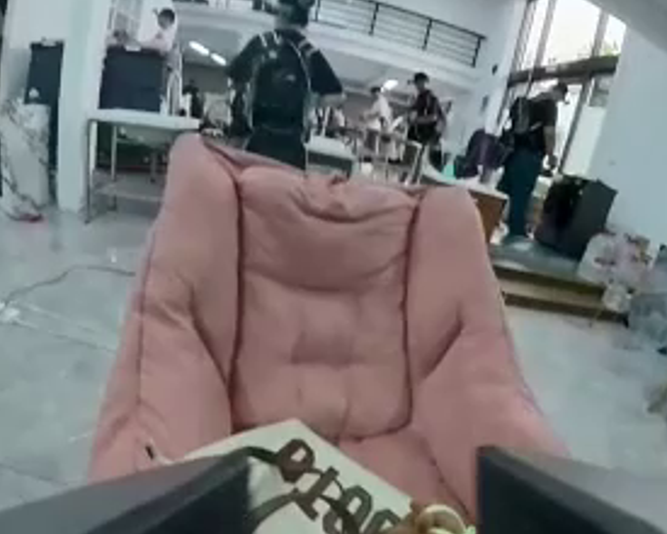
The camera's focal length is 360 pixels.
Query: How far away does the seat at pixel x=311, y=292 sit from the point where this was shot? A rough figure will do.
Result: about 69 cm
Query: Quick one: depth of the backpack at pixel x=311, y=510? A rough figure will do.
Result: about 37 cm
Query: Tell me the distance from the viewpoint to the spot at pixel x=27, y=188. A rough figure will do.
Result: about 229 cm
